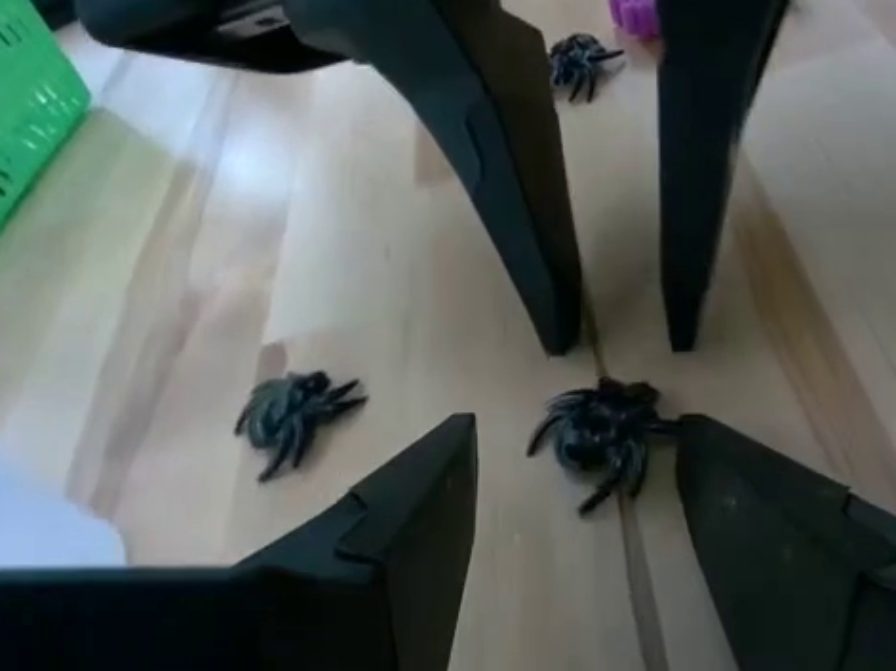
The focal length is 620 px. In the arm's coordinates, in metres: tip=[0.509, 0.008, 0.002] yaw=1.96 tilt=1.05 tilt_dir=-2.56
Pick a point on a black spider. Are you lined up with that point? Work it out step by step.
Black spider: pixel (600, 430)
Where the gripper would land if lowered vertically: (589, 455)
Gap right in the image ≈ 0.003 m
Gap up in the image ≈ 0.004 m
Image right, in the arm's axes = (cos(yaw), sin(yaw)) = (cos(1.96), sin(1.96)) = (-0.379, 0.925)
Image up, in the arm's axes = (-sin(yaw), cos(yaw)) = (-0.925, -0.379)
Move = gap right * image right + gap up * image up = 0.003 * (-0.379, 0.925) + 0.004 * (-0.925, -0.379) = (-0.005, 0.001) m
New position = tip + move = (0.509, 0.008) + (-0.005, 0.001) = (0.504, 0.009) m
Length of the move = sqrt((-0.005)^2 + 0.001^2) = 0.005 m
Lined up (within 0.02 m)? 0.005 < 0.02, so yes
